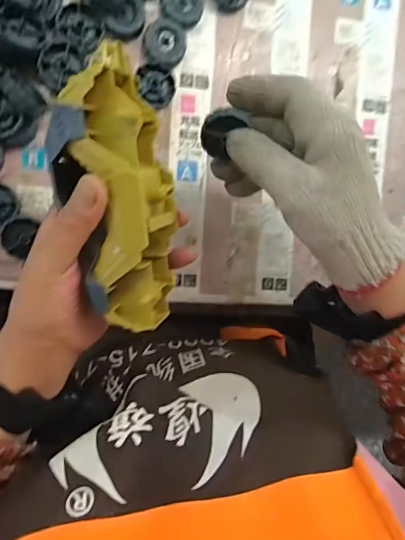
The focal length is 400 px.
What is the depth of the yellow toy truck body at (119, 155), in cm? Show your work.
Endpoints: (88, 63), (154, 330)
Physical span: about 17.9 cm
Apparent span = sqrt((154 - 88)^2 + (330 - 63)^2) = 275 px
Depth = focal length * physical span / apparent span = 400 * 17.9 / 275 = 26.0 cm
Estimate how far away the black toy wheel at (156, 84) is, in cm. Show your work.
Endpoints: (155, 65), (155, 109)
Physical span: about 4.1 cm
Apparent span = 109 - 65 = 44 px
Depth = focal length * physical span / apparent span = 400 * 4.1 / 44 = 37.3 cm
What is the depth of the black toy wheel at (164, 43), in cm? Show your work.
Endpoints: (163, 18), (163, 68)
Physical span: about 4.6 cm
Apparent span = 68 - 18 = 50 px
Depth = focal length * physical span / apparent span = 400 * 4.6 / 50 = 36.8 cm
